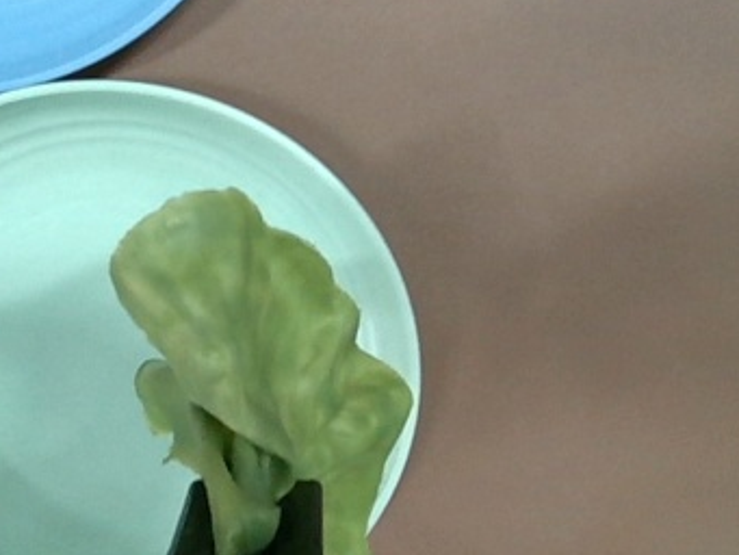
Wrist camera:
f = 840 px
Of the lettuce @ column 254, row 367 and the spot at pixel column 44, row 456, which has the smaller depth? Write 'N/A' for anything that's not in the picture. -> the lettuce @ column 254, row 367
5 inches — is the spot at pixel column 549, row 22 closer than that to the camera? -> no
